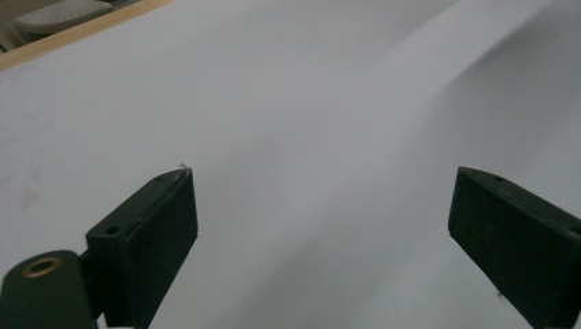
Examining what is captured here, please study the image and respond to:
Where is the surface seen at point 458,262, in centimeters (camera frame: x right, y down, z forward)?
(8.4, 4.9, 14.9)

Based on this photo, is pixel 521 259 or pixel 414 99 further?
pixel 414 99

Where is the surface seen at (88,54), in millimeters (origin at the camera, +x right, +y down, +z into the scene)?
(-200, -109, 292)

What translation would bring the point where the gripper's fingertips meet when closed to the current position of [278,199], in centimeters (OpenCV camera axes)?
(-1.7, 1.3, 6.5)

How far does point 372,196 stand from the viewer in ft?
0.573

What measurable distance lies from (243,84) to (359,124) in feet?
0.336

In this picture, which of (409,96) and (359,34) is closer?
(409,96)

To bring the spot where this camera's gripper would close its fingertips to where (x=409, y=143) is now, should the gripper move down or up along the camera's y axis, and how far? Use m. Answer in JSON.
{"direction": "up", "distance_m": 0.022}

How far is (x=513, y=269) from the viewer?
0.074 metres

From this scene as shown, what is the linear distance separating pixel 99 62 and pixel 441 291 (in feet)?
1.088

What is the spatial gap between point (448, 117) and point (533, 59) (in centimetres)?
10.3

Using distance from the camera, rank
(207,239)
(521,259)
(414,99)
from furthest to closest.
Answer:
(414,99) > (207,239) > (521,259)

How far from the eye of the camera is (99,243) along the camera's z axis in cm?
6.1

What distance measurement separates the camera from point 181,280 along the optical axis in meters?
0.154

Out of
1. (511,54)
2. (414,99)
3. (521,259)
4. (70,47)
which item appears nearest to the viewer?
(521,259)

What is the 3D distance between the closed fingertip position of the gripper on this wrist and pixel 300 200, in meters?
0.065

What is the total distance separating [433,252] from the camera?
6.00 inches

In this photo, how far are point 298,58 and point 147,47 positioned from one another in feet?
0.501

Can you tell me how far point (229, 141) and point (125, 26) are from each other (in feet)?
0.725

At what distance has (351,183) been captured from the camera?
181 millimetres

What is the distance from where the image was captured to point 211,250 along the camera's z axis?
16.2 centimetres

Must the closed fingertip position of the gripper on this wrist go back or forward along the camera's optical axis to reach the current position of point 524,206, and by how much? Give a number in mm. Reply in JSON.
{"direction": "back", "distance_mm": 42}

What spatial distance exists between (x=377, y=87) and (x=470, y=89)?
0.068 meters

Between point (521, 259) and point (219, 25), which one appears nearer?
point (521, 259)

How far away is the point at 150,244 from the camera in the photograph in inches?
2.80

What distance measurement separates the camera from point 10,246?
173 mm

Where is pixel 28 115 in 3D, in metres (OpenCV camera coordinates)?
(-0.217, -0.040, 0.243)
